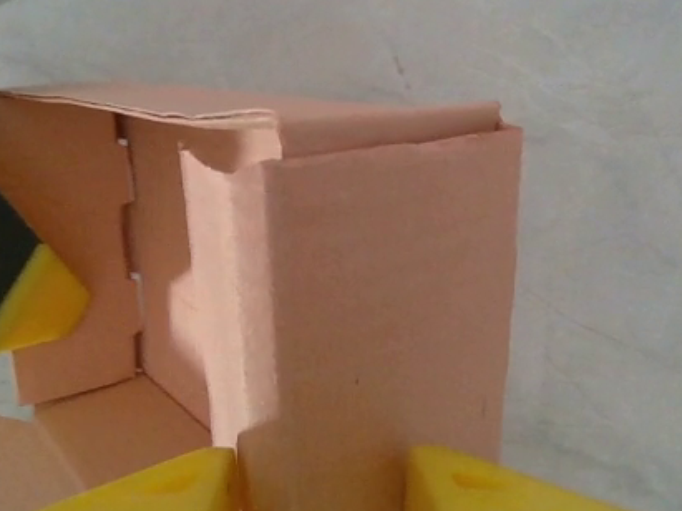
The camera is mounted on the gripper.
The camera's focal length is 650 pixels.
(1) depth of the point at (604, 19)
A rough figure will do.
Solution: 26 cm
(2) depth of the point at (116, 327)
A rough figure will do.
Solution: 21 cm
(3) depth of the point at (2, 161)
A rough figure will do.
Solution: 18 cm
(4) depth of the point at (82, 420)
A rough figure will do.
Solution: 20 cm
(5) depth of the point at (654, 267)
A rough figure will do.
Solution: 23 cm
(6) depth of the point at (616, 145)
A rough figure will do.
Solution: 25 cm
